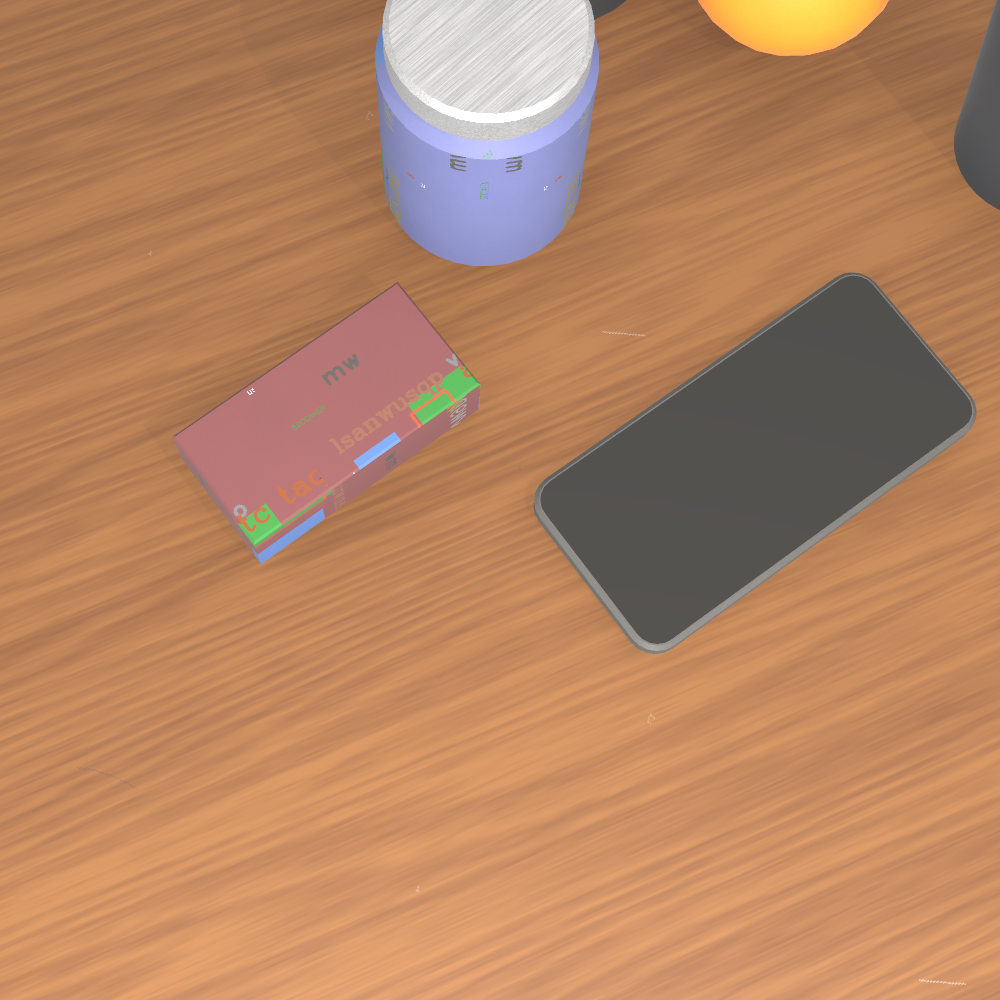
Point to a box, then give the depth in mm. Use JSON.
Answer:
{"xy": [328, 421], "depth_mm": 604}

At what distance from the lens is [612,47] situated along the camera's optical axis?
677 millimetres

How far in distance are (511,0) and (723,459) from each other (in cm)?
16.9

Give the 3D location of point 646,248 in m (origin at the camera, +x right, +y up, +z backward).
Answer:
(0.052, 0.090, -0.654)

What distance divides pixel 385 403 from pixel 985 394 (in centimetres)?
21.1

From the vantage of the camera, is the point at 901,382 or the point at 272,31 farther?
the point at 272,31

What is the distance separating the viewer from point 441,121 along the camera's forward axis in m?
0.556

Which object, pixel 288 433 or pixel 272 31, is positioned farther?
pixel 272 31

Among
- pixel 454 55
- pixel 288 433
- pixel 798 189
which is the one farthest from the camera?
pixel 798 189

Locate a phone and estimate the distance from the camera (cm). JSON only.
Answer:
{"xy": [753, 461], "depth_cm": 62.3}

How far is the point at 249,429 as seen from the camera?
0.603m

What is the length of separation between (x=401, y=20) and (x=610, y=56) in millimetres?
139

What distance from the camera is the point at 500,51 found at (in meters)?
0.556

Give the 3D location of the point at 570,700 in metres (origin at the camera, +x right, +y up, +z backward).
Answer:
(0.023, -0.066, -0.606)

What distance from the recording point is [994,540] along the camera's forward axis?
62.6 centimetres

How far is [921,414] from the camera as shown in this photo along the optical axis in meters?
0.630

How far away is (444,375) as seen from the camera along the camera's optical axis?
61.0cm

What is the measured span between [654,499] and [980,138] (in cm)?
17.0

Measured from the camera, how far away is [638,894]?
58.8 cm
